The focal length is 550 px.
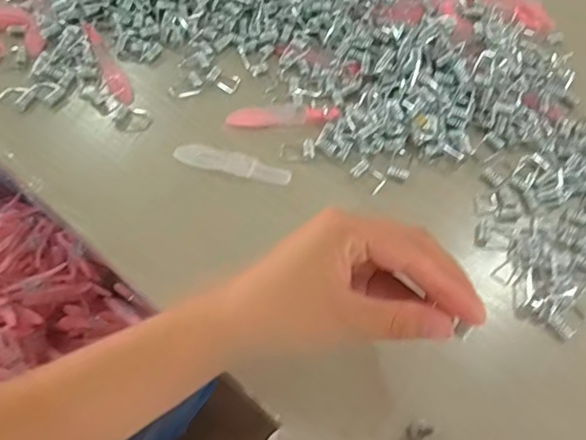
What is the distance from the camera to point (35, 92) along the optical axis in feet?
1.292

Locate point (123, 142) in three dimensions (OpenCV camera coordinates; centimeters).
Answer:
(-11.7, -5.3, 38.3)

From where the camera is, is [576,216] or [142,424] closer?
[142,424]

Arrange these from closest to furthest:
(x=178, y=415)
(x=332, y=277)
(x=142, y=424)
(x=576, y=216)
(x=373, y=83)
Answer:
(x=332, y=277) → (x=142, y=424) → (x=576, y=216) → (x=373, y=83) → (x=178, y=415)

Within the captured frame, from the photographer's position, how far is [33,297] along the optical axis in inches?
27.16

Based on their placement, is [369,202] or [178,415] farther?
[178,415]

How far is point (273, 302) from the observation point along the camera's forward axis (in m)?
0.261

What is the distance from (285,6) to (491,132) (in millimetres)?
181

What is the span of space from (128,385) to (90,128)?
189mm

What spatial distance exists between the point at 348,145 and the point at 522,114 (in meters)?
0.128

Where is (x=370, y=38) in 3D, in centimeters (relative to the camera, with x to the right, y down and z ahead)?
(5.7, -13.4, 40.3)

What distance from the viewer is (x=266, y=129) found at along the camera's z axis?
0.386 m

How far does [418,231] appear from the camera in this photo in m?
0.268

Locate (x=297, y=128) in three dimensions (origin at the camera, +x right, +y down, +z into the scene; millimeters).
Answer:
(3, -64, 384)

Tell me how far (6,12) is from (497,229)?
396 mm

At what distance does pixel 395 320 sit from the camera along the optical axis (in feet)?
0.819

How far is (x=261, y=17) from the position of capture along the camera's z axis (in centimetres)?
42.0

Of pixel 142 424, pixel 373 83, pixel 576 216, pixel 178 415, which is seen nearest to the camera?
pixel 142 424

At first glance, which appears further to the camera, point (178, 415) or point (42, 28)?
point (178, 415)

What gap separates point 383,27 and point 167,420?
1.677ft

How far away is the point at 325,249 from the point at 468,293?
66mm

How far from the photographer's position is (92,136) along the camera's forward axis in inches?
15.04

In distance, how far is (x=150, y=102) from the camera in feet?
1.304
